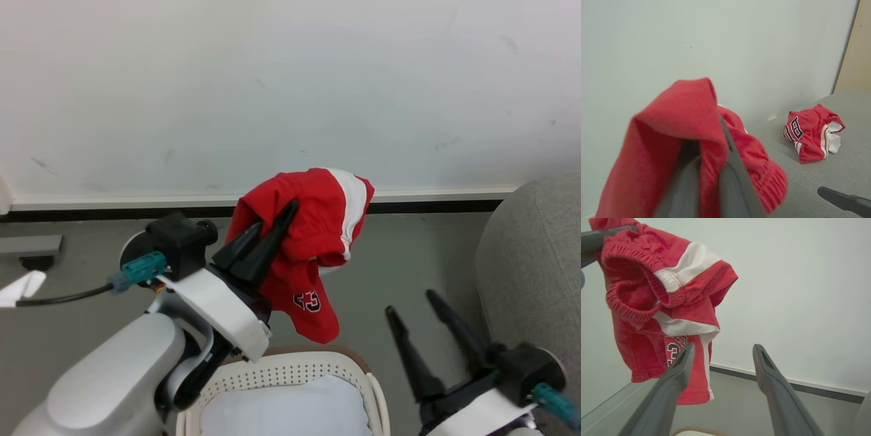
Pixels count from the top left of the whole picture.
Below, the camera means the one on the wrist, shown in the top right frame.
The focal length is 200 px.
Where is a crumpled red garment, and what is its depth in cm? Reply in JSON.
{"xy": [810, 135], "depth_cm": 53.9}
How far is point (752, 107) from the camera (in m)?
1.018
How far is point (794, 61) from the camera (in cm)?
113.5
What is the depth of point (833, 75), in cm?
155.9
